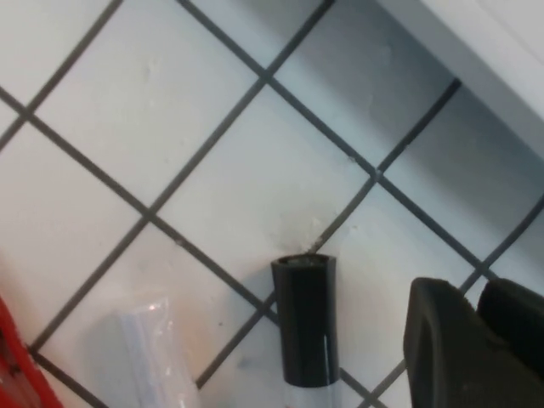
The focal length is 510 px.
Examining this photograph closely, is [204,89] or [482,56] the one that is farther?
[204,89]

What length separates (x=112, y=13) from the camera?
0.420 feet

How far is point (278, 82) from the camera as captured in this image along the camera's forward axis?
0.433 ft

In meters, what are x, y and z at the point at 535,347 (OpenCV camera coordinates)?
(0.044, 0.022, 0.085)

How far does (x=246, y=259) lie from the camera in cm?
13.5

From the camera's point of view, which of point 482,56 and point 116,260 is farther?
point 116,260

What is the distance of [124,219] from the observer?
0.132 m

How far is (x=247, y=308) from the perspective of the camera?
13.6cm

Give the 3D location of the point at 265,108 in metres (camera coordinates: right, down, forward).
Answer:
(0.000, -0.026, 0.132)

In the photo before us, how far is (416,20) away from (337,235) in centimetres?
5.5

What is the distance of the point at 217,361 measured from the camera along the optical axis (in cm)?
13.6

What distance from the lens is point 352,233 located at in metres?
0.136

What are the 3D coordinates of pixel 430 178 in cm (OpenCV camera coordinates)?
(4.3, -0.9, 13.6)

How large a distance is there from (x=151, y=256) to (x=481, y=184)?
0.291ft

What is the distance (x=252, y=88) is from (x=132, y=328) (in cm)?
6.6

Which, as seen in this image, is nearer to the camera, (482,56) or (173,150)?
(482,56)

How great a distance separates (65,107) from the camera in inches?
5.08

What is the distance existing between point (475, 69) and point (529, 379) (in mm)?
72

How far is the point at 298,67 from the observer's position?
0.132 meters

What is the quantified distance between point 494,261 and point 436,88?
0.049 m

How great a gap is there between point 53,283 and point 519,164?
12.5 cm
